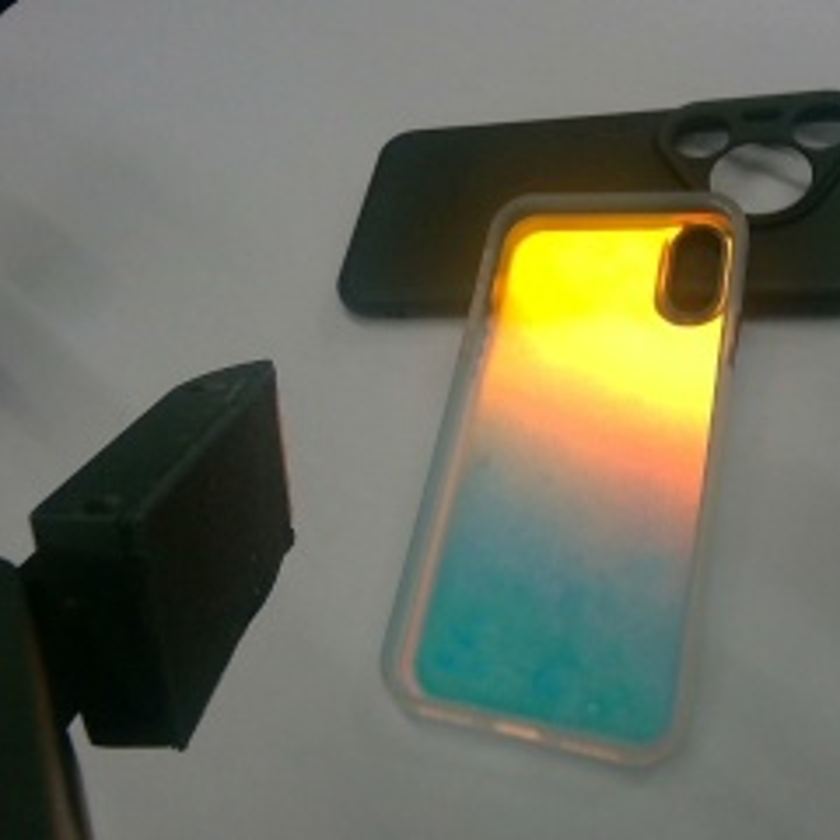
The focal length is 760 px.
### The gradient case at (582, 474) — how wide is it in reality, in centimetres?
7.6

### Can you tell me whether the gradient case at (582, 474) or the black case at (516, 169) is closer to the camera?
gradient case

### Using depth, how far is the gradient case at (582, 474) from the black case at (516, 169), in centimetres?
10.9

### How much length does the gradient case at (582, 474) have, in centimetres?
15.2

